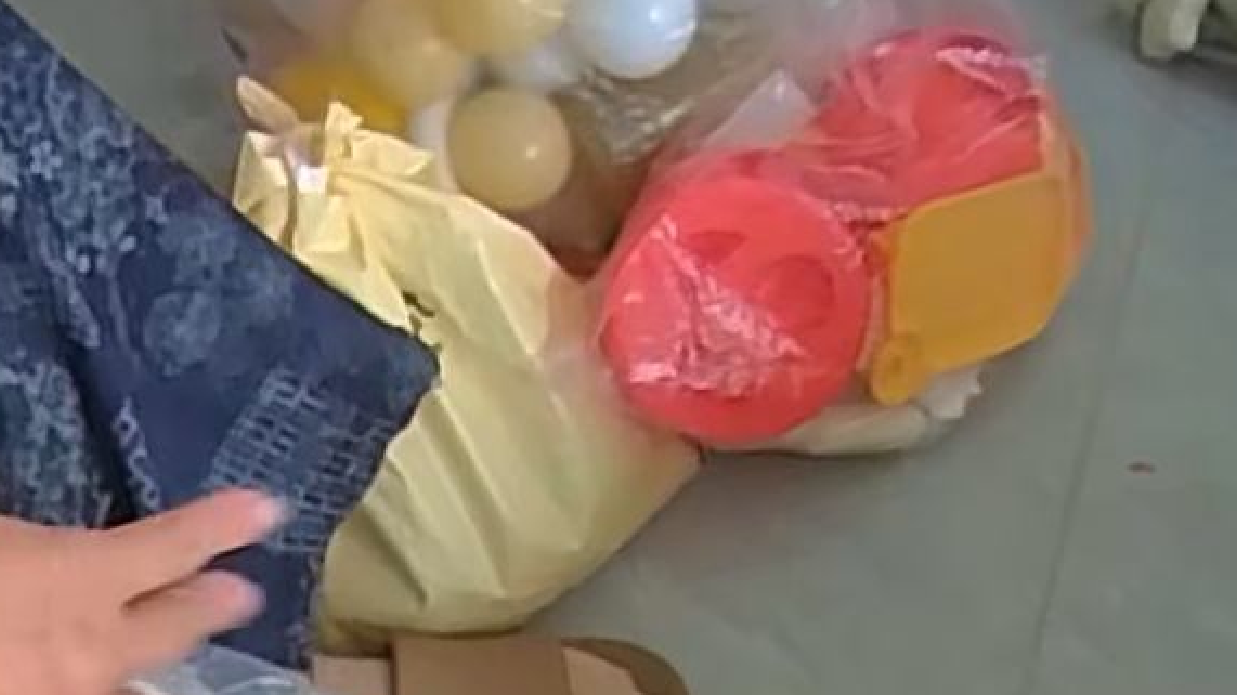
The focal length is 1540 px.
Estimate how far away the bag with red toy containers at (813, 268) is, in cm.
70.1
